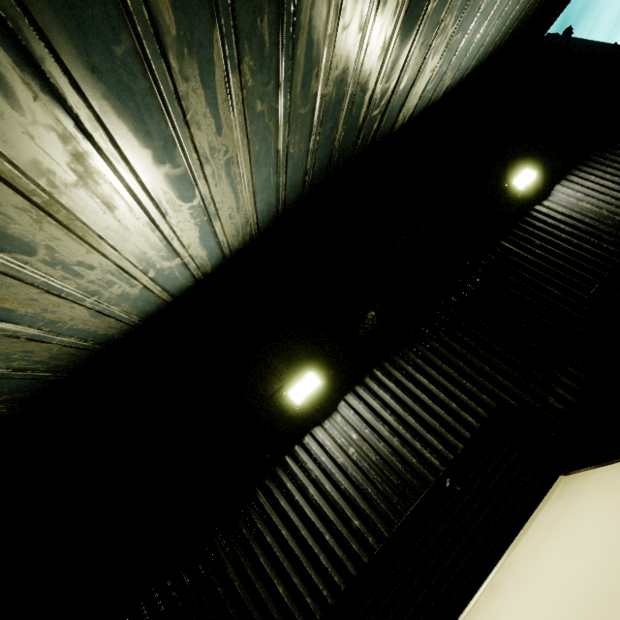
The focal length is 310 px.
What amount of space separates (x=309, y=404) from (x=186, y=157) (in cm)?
311

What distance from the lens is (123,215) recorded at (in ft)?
7.74

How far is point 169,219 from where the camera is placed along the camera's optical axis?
2.77 m

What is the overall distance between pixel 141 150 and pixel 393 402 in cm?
363

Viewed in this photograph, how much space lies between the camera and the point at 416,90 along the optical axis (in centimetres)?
443

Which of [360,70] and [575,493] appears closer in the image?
[575,493]

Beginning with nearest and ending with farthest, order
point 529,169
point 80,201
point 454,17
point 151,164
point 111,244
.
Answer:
point 80,201 → point 151,164 → point 111,244 → point 454,17 → point 529,169

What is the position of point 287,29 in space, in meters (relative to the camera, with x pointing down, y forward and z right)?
(-1.91, 2.11, -0.16)

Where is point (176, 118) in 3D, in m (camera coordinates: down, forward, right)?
(-1.26, 2.04, -0.88)

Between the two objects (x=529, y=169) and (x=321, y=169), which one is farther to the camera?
(x=529, y=169)

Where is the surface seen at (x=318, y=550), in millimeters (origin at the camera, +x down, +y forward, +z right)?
(2569, 3309, 88)

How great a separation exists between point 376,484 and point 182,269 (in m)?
3.34

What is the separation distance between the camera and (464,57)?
477 centimetres

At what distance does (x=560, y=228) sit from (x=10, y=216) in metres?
6.40

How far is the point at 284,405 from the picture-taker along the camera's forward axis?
13.6 ft

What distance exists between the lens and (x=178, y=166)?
93.3 inches

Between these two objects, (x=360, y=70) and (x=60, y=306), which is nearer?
(x=60, y=306)

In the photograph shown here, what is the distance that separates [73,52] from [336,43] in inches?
79.3

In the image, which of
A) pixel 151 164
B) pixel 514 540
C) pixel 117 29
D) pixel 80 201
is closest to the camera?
pixel 117 29

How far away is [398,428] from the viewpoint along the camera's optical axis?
3770 millimetres

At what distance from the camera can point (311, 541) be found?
336 centimetres

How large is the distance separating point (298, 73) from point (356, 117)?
4.98 ft

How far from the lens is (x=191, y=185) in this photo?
2.64m
